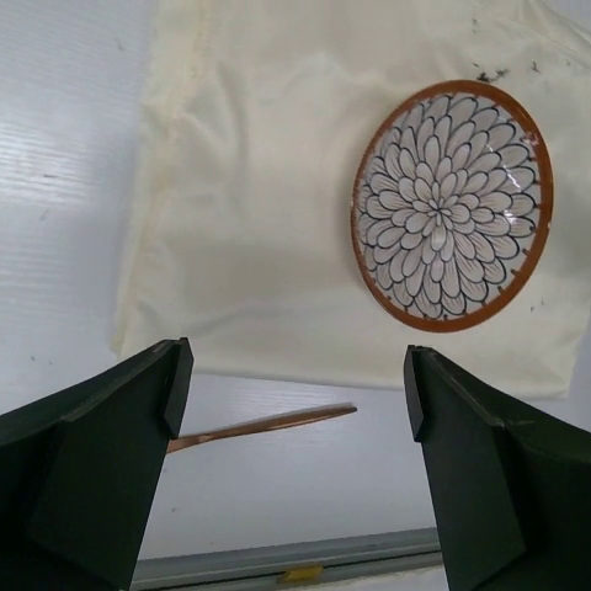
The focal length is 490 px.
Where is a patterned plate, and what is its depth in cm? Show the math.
Pixel: (452, 196)
Edge pixels: (431, 330), (472, 81)
Size in the image = sqrt((472 - 431)^2 + (330 - 81)^2) = 252 px
Real size ≈ 20.2 cm
Depth = focal length * real size / size in the image = 490 * 20.2 / 252 = 39.3 cm
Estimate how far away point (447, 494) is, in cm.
11.1
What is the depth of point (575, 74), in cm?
44.6
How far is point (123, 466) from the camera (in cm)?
10.8
